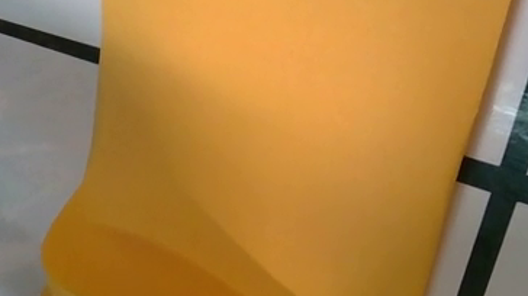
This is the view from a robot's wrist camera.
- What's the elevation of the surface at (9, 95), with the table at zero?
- 0.0 centimeters.
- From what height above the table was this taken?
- 8.6 centimeters.
